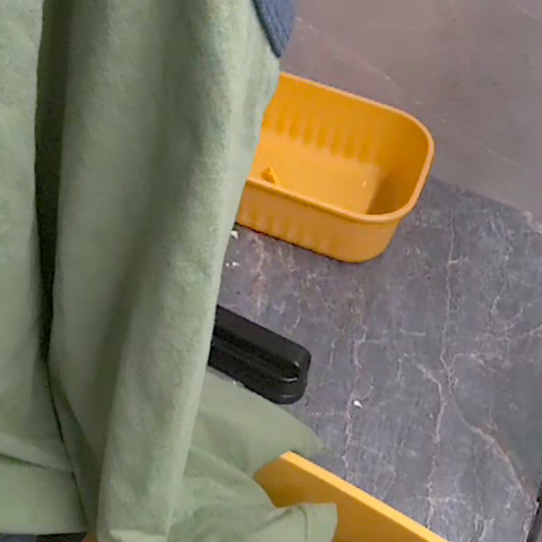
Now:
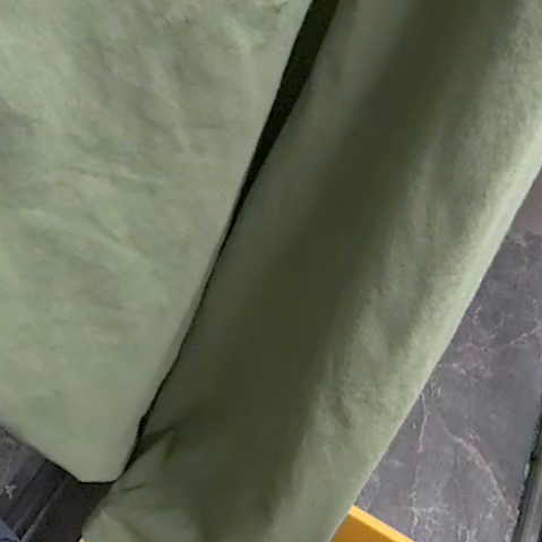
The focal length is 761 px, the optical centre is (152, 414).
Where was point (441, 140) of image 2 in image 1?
moved
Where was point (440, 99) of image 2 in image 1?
moved
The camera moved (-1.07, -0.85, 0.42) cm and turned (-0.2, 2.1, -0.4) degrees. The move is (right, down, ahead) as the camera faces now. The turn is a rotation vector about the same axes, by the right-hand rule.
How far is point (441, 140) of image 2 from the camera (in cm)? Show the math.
Same point in image 1: it moved, so can't triangulate
Estimated depth ≈ 23.4 cm
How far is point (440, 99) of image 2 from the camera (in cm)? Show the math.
Same point in image 1: it moved, so can't triangulate
Estimated depth ≈ 23.1 cm
